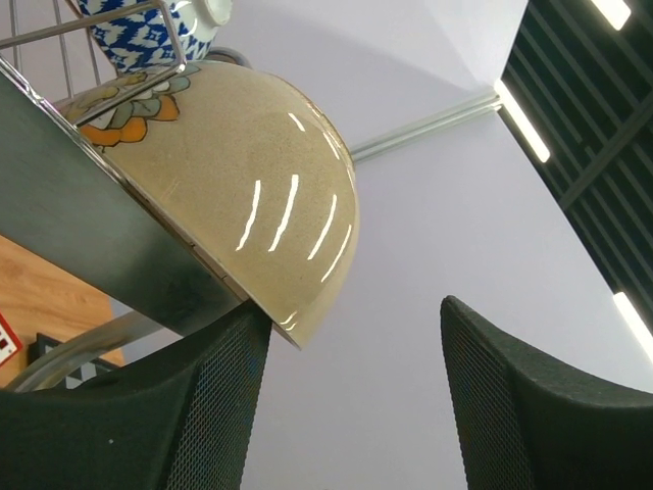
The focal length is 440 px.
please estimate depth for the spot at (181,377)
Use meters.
0.08 meters.
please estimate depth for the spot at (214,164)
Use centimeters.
It's 12 centimeters away.
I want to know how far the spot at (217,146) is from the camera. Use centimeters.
Close to 12 centimeters.
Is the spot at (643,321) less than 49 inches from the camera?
No.
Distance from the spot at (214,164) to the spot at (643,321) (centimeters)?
Roughly 294 centimeters.
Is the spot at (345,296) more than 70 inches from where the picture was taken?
No.
